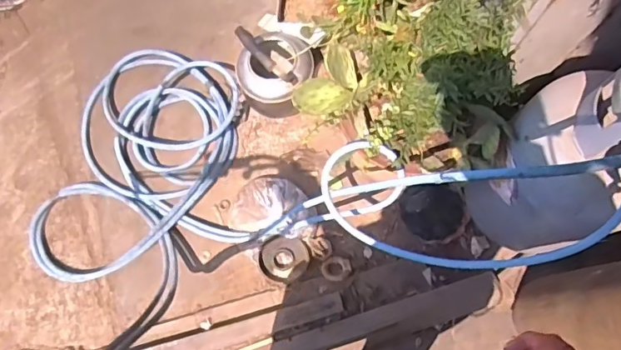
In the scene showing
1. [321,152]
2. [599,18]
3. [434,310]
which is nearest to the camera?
[599,18]

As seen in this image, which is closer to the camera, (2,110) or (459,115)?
(459,115)

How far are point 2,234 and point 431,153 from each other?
3.776ft

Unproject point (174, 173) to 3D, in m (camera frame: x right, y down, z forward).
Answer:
(-0.374, -0.003, 1.402)

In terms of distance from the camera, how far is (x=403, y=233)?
1.35 meters

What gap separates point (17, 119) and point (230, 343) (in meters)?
0.89

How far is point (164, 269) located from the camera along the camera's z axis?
1.27 metres

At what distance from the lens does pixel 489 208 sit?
1.21 m

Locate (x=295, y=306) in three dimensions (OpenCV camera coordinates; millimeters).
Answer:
(-37, 329, 1283)

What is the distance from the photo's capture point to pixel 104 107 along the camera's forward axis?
4.714 ft

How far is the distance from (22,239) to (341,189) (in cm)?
86.9

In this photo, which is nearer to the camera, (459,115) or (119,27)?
(459,115)

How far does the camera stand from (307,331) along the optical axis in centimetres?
127.2

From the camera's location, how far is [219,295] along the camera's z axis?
132.8 cm

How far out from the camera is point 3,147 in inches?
56.96

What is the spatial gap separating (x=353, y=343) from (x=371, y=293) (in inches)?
5.17

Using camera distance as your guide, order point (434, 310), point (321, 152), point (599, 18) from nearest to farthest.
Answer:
point (599, 18), point (434, 310), point (321, 152)

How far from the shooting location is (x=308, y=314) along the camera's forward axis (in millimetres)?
1281

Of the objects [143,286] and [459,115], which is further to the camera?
[143,286]

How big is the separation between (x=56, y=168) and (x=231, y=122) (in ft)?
1.65

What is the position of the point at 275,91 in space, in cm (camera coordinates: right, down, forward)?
(-9.0, -21.8, 133.2)

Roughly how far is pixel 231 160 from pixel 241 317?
428 mm

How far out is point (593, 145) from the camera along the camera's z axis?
88.0 cm
